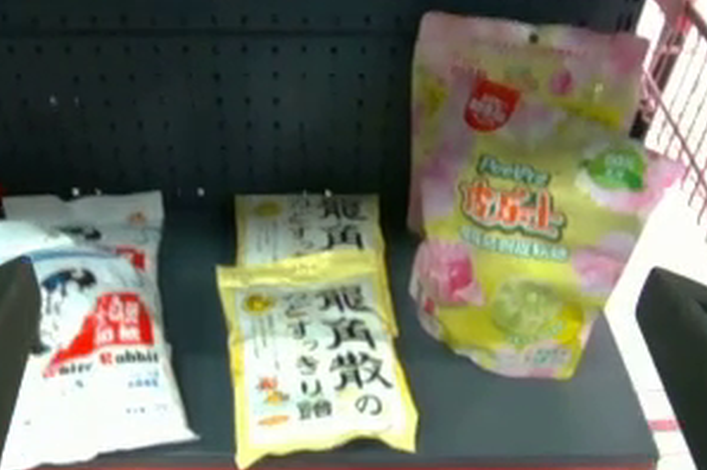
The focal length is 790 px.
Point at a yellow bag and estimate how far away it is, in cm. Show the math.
Location: (316, 371)
Edge pixels: (231, 365), (392, 350)
Apparent size = √((392 - 231)² + (365 - 350)²) = 162 px
Real size ≈ 11.8 cm
Distance from the camera = focal length × real size / apparent size = 790 × 11.8 / 162 = 57.5 cm
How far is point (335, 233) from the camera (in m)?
0.665
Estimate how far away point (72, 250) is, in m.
0.583
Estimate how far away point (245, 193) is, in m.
0.721
